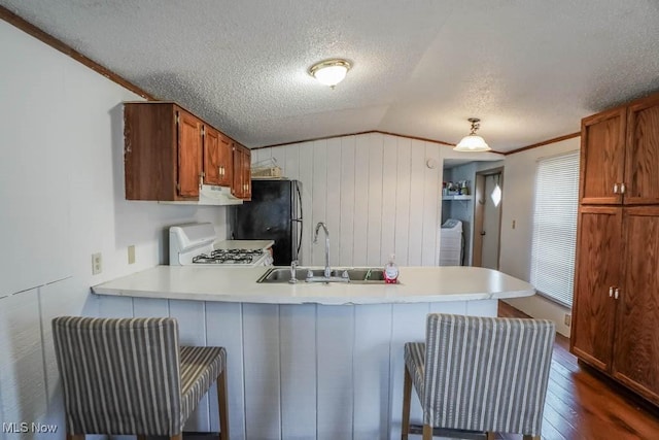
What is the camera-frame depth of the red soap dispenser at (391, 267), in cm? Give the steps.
Edges: (392, 254), (392, 283)
Real size parallel to the image plane ≈ 17.0 cm
Size in pixels = 283 - 254 = 29 px
Focal length ≈ 320 px
Depth = focal length * real size / size in pixels = 320 * 17.0 / 29 = 187.6 cm
